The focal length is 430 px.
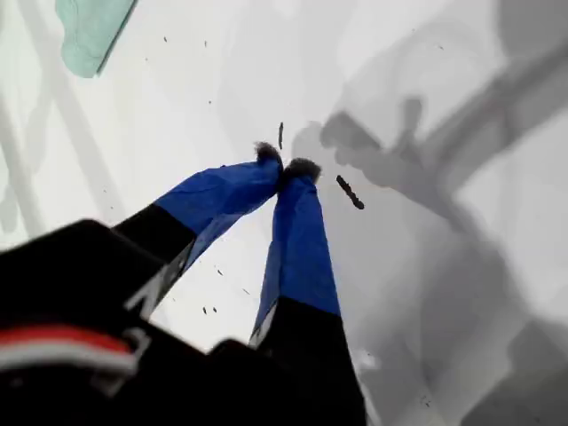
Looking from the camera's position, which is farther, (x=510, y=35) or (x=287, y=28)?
(x=287, y=28)

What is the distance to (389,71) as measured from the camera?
128 millimetres

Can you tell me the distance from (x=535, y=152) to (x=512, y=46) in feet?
0.085

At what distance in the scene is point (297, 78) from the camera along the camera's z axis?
0.151 metres

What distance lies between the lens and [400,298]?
0.144 m

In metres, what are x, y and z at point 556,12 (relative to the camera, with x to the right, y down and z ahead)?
(0.061, -0.045, 0.097)

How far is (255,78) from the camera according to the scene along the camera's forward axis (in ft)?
0.539

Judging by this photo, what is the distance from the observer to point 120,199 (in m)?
0.270

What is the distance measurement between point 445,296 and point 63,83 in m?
0.272

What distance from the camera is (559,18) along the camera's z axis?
0.319 feet

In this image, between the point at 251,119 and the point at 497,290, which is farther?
the point at 251,119

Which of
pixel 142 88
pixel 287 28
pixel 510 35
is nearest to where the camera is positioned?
pixel 510 35

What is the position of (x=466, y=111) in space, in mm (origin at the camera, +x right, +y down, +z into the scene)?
(49, -27, 116)

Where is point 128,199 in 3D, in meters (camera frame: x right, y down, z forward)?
(-0.092, -0.008, 0.262)

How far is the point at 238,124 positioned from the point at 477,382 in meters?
0.124

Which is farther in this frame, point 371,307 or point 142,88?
point 142,88

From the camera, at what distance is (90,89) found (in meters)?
0.263

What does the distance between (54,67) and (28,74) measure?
0.173ft

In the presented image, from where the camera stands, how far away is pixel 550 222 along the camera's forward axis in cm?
10.9

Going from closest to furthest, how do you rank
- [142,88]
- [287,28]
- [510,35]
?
[510,35]
[287,28]
[142,88]

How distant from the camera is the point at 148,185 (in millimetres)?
240

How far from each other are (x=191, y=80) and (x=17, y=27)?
22.2 centimetres
